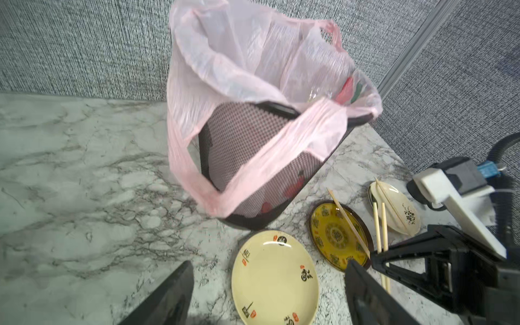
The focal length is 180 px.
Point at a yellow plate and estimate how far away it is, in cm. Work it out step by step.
Location: (275, 286)
Opposite edges: (231, 277), (317, 277)
Apparent size = 317 - 231 = 86 px
True size ≈ 14.6 cm
Distance = focal length × true size / apparent size = 180 × 14.6 / 86 = 30.6 cm
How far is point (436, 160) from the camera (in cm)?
64.3
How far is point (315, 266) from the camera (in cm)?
34.1
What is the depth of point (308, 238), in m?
0.373
